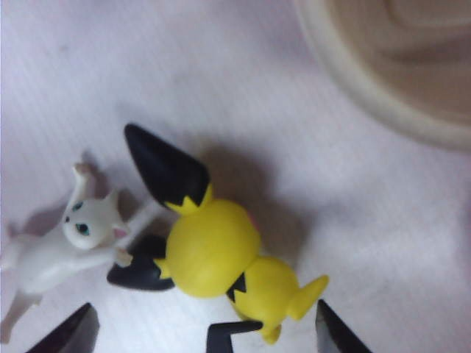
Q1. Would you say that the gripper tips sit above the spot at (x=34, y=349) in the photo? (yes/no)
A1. yes

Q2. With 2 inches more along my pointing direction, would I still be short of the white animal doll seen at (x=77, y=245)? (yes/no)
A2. no

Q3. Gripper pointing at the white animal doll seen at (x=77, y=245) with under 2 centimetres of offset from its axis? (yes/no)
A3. no

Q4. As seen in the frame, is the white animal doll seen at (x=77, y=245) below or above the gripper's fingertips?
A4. above

